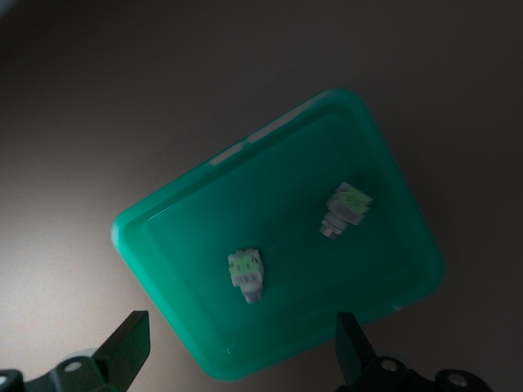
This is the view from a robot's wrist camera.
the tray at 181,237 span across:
33.1 cm
